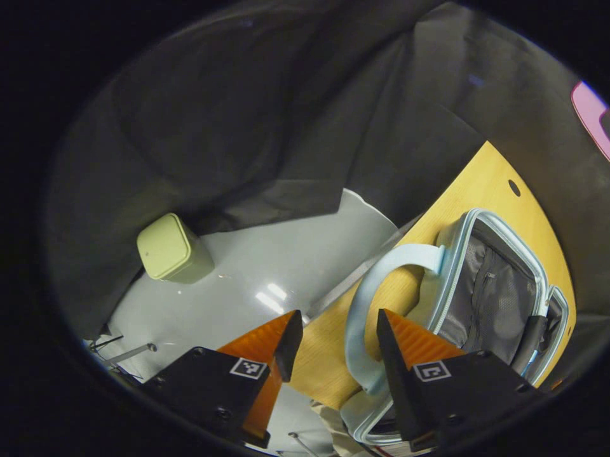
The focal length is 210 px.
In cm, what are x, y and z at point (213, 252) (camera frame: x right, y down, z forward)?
(-43.5, 12.4, 88.1)

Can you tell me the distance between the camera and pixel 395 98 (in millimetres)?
494

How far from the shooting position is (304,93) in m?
0.41

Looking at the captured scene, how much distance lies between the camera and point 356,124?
24.00 inches

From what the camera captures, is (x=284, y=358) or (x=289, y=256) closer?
(x=284, y=358)

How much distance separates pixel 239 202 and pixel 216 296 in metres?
0.48

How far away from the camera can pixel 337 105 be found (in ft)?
1.65

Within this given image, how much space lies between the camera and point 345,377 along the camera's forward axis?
141mm

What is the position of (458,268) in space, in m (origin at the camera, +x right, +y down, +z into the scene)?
(0.126, 0.038, 0.131)

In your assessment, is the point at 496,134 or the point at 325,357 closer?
the point at 325,357

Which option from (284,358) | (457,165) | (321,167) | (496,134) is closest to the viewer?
(284,358)

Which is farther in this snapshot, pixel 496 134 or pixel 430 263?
pixel 496 134

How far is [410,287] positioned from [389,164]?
29.50 inches

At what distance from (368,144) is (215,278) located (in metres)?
0.94

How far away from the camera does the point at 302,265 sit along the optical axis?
0.94 meters

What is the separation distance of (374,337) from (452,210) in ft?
0.82

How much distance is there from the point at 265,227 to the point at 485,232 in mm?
900

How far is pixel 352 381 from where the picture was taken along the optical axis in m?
0.14

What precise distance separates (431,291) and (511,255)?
0.16m

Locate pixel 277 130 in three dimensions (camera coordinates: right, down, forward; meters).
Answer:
(-0.087, -0.306, 0.504)

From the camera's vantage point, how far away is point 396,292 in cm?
17.7

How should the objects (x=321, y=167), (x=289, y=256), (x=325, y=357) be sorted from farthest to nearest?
(x=289, y=256), (x=321, y=167), (x=325, y=357)

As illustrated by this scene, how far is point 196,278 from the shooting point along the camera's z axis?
76.5 centimetres
